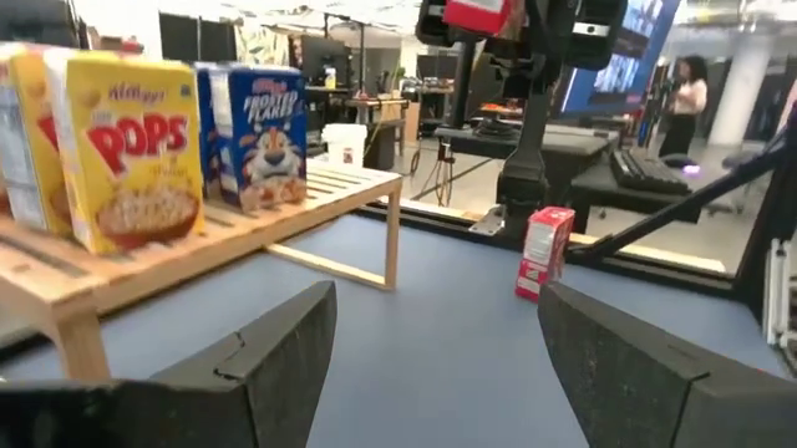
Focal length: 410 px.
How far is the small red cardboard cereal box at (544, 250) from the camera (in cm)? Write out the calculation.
Actual size ~ 13.5 cm
Edge pixels: (533, 300), (554, 206)
Size in pixels = sqrt((554 - 533)**2 + (300 - 206)**2) = 96 px
Depth = focal length * actual size / size in pixels = 410 * 13.5 / 96 = 57.7 cm
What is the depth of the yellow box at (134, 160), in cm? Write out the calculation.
Actual size ~ 12.0 cm
Edge pixels: (117, 53), (148, 241)
Size in pixels = sqrt((148 - 117)**2 + (241 - 53)**2) = 191 px
Depth = focal length * actual size / size in pixels = 410 * 12.0 / 191 = 25.8 cm
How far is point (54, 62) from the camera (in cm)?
22.5
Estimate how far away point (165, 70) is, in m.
0.258
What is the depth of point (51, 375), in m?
0.403
